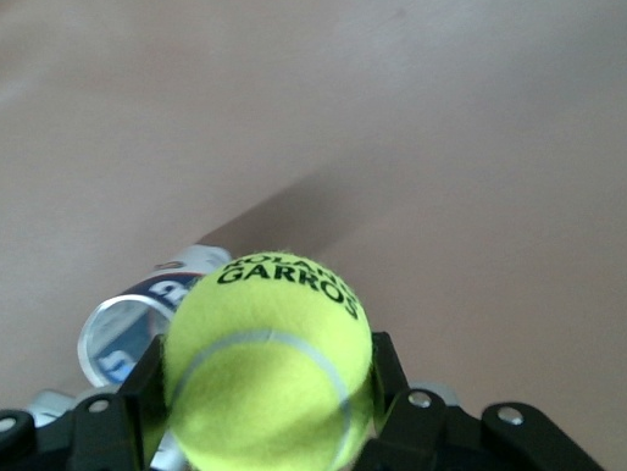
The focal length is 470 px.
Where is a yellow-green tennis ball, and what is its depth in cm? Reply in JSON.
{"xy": [268, 352], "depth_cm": 11.7}
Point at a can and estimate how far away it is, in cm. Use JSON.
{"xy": [122, 325], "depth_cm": 35.0}
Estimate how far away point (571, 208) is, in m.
0.513
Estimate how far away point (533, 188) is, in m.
0.511
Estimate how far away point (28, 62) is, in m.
0.510
